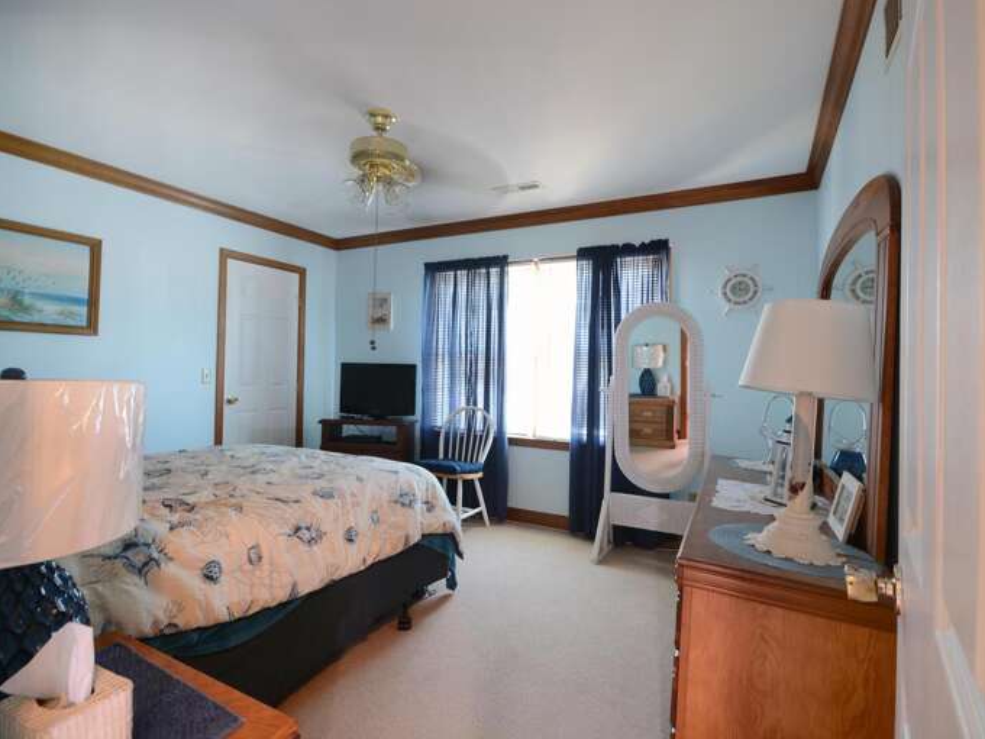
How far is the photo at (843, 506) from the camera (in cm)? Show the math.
Opposite edges: (855, 476), (836, 540)
Physical size ≈ 17.3 cm
Size in the image = √((855 − 836)² + (540 − 476)²) = 67 px
Focal length ≈ 490 px
Distance from the camera = focal length × physical size / size in the image = 490 × 17.3 / 67 = 126.5 cm
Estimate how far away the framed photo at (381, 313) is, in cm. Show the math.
Opposite edges: (380, 291), (380, 330)
Physical size ≈ 36.7 cm
Size in the image = 330 − 291 = 39 px
Distance from the camera = focal length × physical size / size in the image = 490 × 36.7 / 39 = 461.1 cm
